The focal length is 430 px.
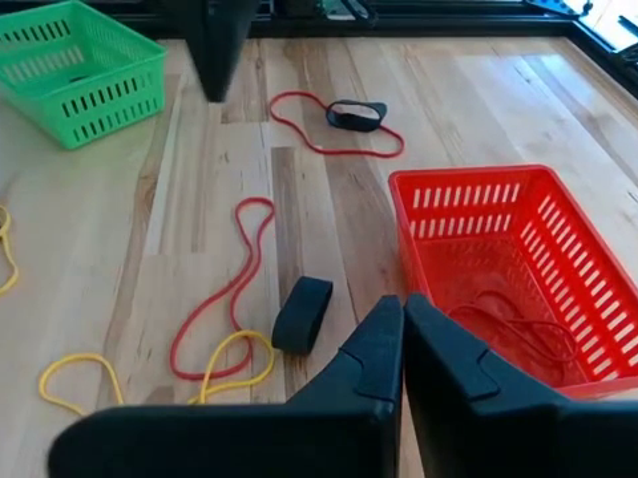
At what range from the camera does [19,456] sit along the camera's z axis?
217 millimetres

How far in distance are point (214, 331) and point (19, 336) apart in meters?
0.11

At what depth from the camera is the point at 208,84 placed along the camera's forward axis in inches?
9.00

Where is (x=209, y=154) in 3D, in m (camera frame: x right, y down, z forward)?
(-0.090, -0.071, 0.374)

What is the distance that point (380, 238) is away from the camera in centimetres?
30.9

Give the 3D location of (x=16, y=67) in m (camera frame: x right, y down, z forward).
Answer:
(-0.280, -0.160, 0.434)

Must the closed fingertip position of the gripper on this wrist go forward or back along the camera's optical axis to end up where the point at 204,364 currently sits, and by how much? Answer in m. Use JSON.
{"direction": "forward", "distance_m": 0.138}

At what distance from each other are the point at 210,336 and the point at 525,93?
409 mm

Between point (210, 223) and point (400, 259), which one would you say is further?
point (210, 223)

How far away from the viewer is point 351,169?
0.36 meters

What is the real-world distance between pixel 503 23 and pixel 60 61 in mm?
518

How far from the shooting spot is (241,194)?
34.0cm

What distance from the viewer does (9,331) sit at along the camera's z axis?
262 millimetres

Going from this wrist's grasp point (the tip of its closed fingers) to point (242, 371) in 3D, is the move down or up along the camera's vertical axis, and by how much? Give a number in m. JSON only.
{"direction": "down", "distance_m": 0.054}

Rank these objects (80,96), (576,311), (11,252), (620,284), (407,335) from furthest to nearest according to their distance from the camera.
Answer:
(80,96)
(11,252)
(576,311)
(620,284)
(407,335)

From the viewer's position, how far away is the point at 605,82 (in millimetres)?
472

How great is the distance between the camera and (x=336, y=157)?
37.2 centimetres

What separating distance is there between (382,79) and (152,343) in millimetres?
356

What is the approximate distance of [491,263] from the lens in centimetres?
28.7

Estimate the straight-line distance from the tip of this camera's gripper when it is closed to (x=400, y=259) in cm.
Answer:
18.9

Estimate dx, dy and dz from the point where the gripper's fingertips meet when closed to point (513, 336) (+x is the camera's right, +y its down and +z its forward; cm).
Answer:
(9.5, 4.0, 14.3)

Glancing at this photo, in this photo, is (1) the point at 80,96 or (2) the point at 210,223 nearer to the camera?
(2) the point at 210,223

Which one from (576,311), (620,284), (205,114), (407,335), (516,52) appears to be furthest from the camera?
(516,52)

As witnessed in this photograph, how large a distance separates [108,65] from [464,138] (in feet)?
1.17

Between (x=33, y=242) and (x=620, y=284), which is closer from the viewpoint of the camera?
(x=620, y=284)

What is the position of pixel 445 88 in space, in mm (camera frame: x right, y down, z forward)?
(138, -164, 457)

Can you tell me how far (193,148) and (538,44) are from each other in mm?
462
